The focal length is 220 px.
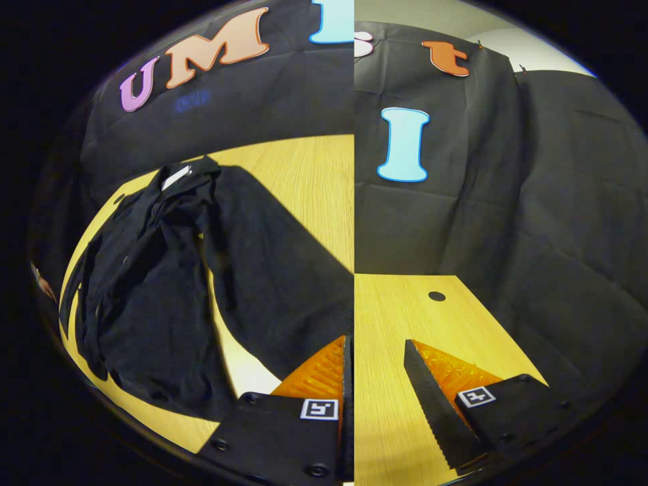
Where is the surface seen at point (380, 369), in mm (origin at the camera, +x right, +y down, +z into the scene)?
(93, 246, 316)

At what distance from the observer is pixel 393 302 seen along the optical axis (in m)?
0.529

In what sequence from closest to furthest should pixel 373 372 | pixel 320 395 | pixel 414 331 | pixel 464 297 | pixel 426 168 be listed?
pixel 320 395
pixel 373 372
pixel 414 331
pixel 464 297
pixel 426 168

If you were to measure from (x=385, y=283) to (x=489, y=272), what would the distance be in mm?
537

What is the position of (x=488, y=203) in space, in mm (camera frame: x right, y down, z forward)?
(614, -192, 669)

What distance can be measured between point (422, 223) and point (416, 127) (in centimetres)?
39.5

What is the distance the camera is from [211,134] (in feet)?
2.184

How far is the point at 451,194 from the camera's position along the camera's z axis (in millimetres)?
672

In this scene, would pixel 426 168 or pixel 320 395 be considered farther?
pixel 426 168

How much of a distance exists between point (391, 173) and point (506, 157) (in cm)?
51.1

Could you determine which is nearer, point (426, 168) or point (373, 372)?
point (373, 372)

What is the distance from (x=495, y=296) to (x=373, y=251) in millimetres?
661

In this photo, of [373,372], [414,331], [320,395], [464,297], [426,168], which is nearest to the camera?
[320,395]

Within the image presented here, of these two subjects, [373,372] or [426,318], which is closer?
[373,372]

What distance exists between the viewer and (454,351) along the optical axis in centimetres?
33.9

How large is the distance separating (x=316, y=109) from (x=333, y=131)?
130mm

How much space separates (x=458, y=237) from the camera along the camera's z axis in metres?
0.718

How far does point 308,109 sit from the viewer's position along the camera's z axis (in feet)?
2.357

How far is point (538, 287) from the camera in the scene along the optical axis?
1.811 ft

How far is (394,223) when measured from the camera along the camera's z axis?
2.413ft

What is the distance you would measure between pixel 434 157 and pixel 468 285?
59.7 centimetres

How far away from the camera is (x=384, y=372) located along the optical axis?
1.015 ft

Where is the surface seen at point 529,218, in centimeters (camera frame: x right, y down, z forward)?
(81.8, -14.6, 61.0)
